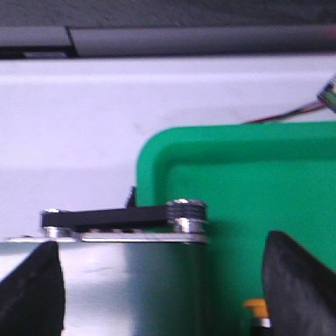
**How far is the green tray seen at (301,188) laterally from where the fingertips are? A rough figure will do.**
Best guess: 116 mm to the right.

**How much do the fingers need to go left or right to get in line with the button seen at (256,309)? A rough figure will do.**
It comes to 66 mm to the right.

**How far forward, along the gripper's axis, is the button seen at (256,309) from the tips of the jaws? A rough figure will do.**
The button seen at (256,309): 143 mm.

**Tell me the along-axis distance from the gripper's tips to the green tray seen at (301,188). A rough figure will do.**
Around 222 mm forward.

